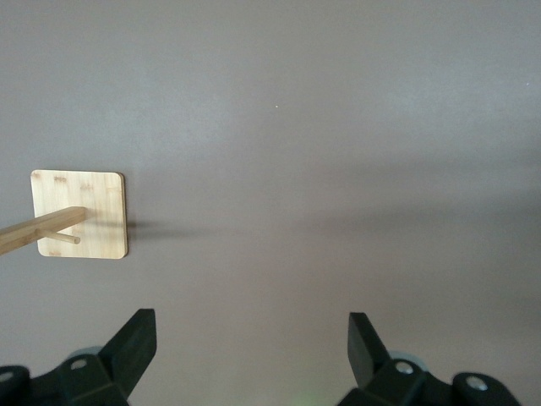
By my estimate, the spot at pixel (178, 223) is 60.3 centimetres from the camera.
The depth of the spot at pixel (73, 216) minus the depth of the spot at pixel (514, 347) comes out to -10.6 centimetres.
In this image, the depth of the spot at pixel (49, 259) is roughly 61.5 centimetres.
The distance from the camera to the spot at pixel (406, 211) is 60.2 centimetres.
